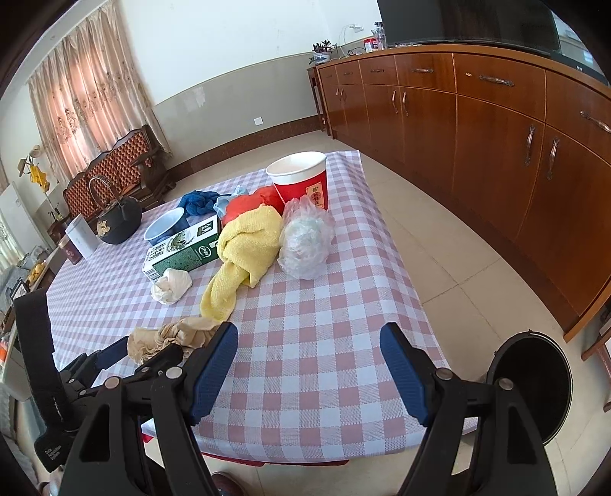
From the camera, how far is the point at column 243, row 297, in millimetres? about 241 mm
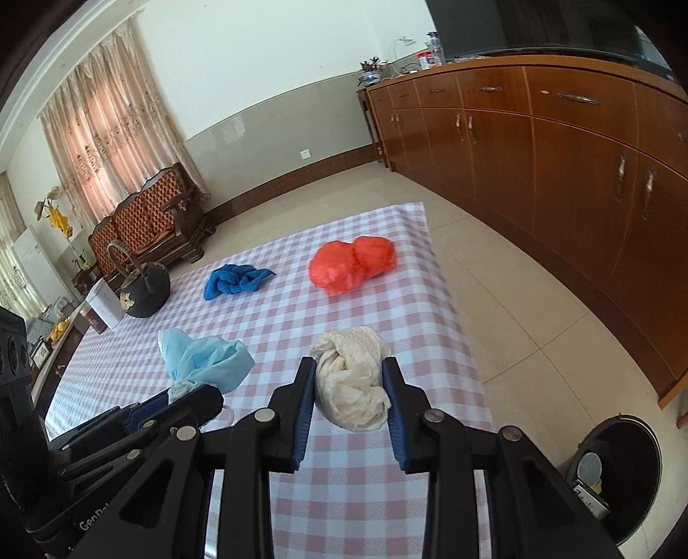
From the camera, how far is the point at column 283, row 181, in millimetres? about 2394 mm
